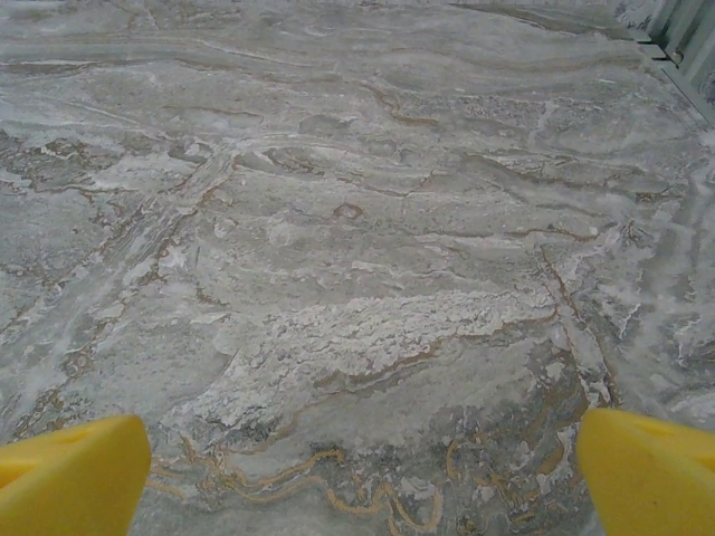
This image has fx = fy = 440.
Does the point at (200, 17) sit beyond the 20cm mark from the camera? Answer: Yep
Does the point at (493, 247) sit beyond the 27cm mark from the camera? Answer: Nope
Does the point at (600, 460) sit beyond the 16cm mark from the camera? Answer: Nope
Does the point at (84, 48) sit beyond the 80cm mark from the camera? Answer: Nope
